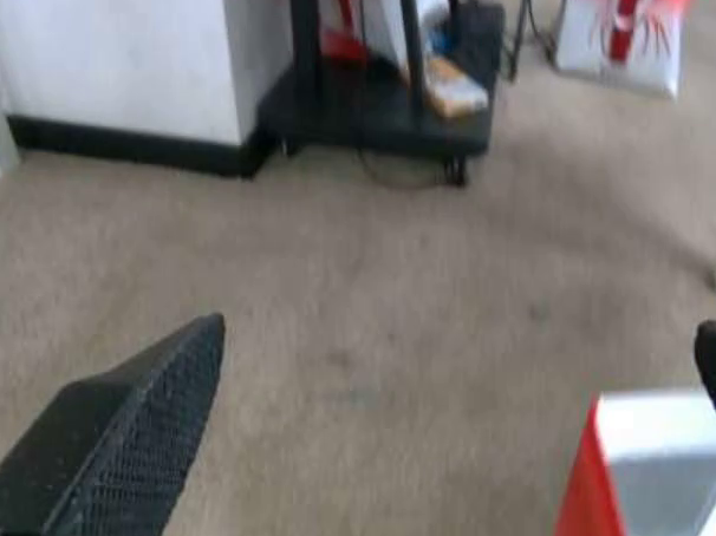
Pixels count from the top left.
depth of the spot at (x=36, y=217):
81.3 centimetres
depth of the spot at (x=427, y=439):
54.5 centimetres
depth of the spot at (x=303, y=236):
75.7 centimetres
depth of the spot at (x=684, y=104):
90.9 centimetres
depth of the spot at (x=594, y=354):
59.7 centimetres
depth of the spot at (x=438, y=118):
89.8 centimetres
